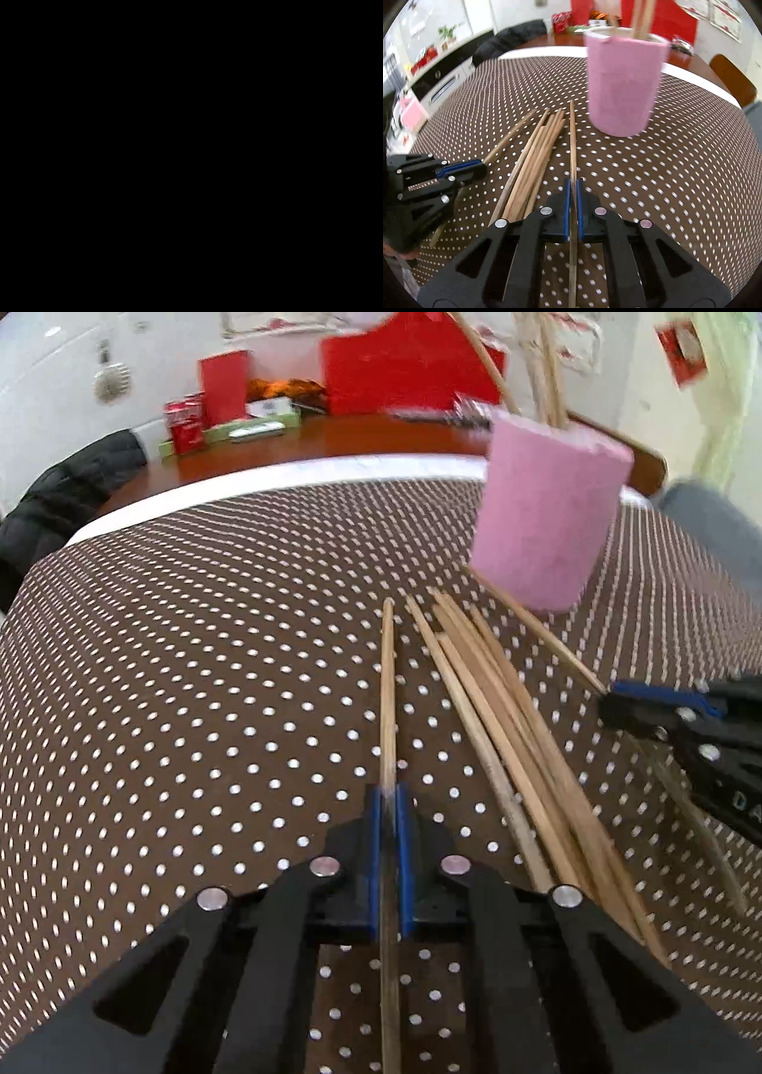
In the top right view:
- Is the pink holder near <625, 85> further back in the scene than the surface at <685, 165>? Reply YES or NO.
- NO
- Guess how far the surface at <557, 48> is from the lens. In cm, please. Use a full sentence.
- The surface at <557, 48> lies at roughly 36.7 centimeters from the camera.
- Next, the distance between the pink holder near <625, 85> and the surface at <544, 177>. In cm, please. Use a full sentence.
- The distance separating the pink holder near <625, 85> and the surface at <544, 177> is roughly 11.0 centimeters.
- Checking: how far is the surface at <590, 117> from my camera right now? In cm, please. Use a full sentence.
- The depth of the surface at <590, 117> is 17.4 centimeters.
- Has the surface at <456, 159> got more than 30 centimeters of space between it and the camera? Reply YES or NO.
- NO
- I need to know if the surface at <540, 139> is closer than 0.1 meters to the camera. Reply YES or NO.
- NO
